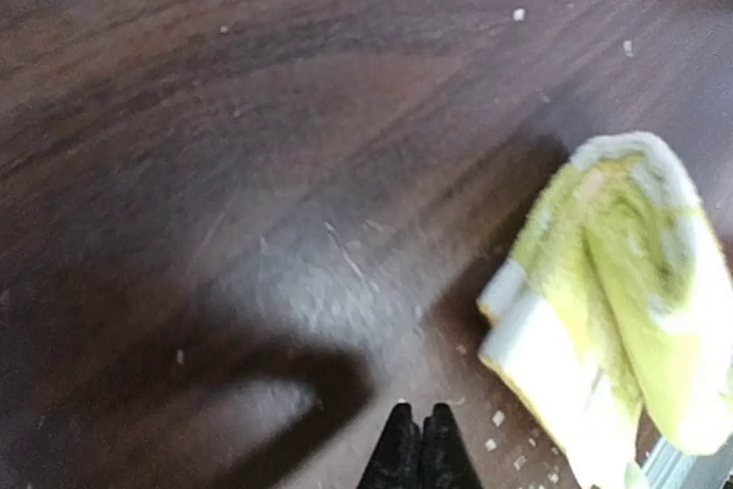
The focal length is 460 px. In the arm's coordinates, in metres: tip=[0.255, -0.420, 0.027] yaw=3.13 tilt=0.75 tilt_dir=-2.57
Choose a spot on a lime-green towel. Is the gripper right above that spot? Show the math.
Lime-green towel: at (610, 304)
Where the gripper would land: (385, 400)
Offset right in the picture ≈ 0.059 m
Offset up in the picture ≈ 0.019 m
Picture right, in the arm's axes = (cos(yaw), sin(yaw)) = (cos(3.13), sin(3.13)) = (-1.000, 0.012)
Picture up, in the arm's axes = (-sin(yaw), cos(yaw)) = (-0.012, -1.000)
Move = offset right × picture right + offset up × picture up = 0.059 × (-1.000, 0.012) + 0.019 × (-0.012, -1.000) = (-0.059, -0.018) m
New position = tip + move = (0.255, -0.420) + (-0.059, -0.018) = (0.196, -0.438) m
Distance to move = √((-0.059)² + (-0.018)²) = 0.062 m
Lined up (within 0.02 m)? 0.062 ≥ 0.02, so no
